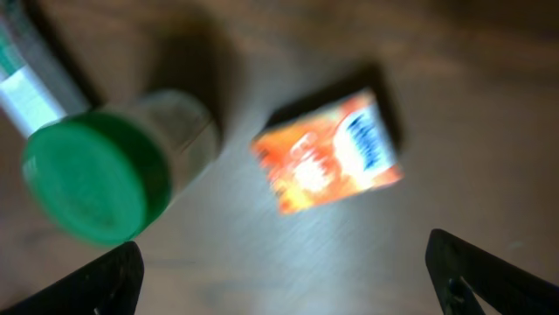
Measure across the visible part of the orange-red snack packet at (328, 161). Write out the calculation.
Actual size ≈ 5.3 cm
Opposite edges: (309, 113), (343, 197)
Size in the image = √((343 − 309)² + (197 − 113)²) = 91 px
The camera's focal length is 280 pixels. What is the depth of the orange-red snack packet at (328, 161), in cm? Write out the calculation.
Distance = focal length × actual size / size in the image = 280 × 5.3 / 91 = 16.3 cm
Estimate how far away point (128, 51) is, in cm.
19.0
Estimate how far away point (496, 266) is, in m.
0.068
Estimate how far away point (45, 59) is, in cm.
19.8
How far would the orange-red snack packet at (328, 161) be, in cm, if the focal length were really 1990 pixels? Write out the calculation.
Distance = focal length × actual size / size in the image = 1990 × 5.3 / 91 = 115.9 cm
